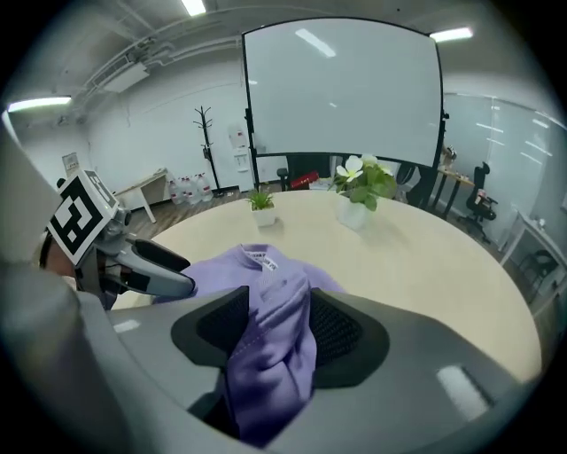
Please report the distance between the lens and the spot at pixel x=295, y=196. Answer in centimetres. Around 43.7 cm.
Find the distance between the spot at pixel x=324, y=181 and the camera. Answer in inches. 45.2 in, roughly.
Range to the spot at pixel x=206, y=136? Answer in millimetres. 2010 mm.
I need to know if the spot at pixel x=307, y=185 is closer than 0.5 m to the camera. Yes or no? no
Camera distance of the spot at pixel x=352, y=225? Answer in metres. Around 0.265 m.
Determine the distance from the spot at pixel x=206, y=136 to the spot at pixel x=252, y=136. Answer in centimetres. ~199.5 cm
